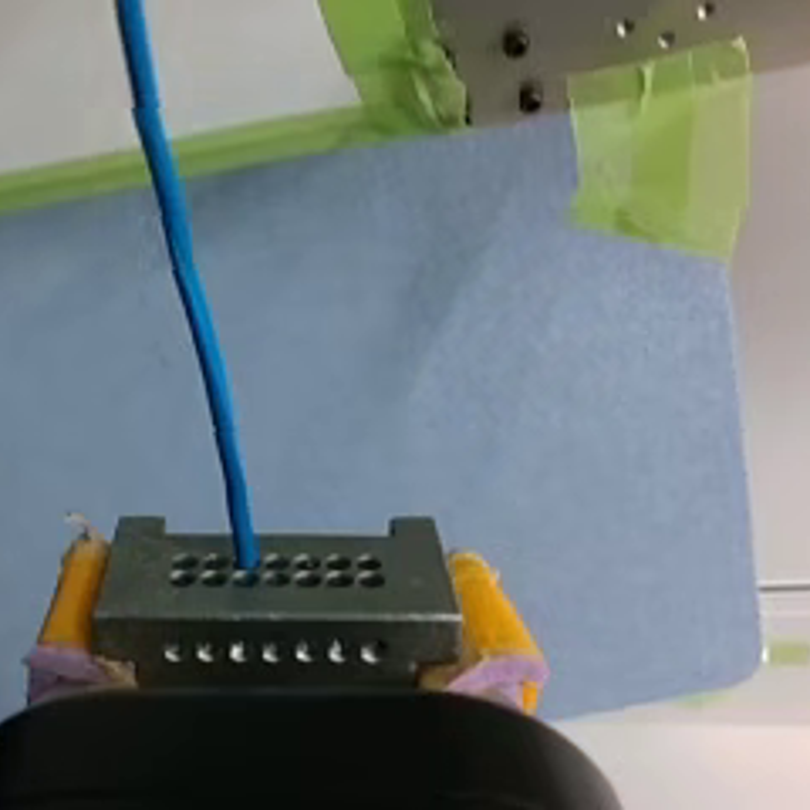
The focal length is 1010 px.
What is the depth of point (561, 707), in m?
0.788
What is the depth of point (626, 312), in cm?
63.2
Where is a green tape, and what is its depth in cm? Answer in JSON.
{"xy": [659, 109], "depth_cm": 43.9}
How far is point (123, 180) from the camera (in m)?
0.536
